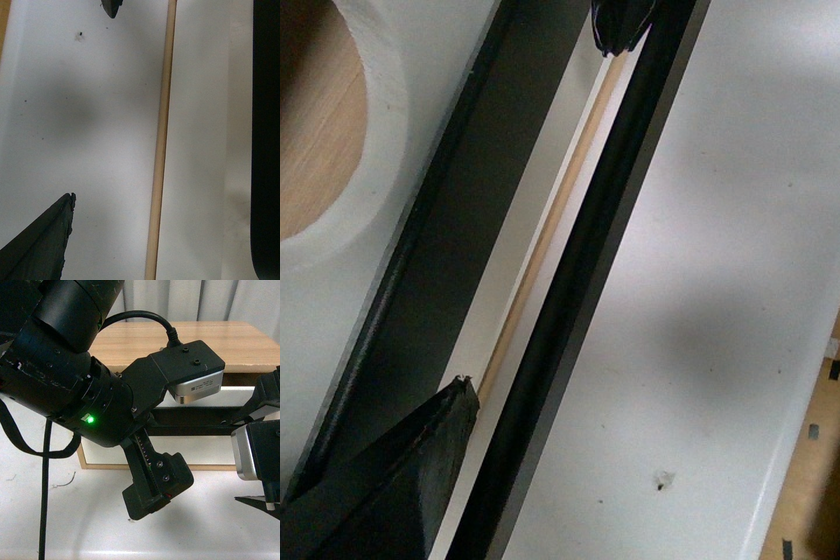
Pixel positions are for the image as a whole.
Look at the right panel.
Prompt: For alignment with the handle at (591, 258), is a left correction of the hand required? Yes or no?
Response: Yes.

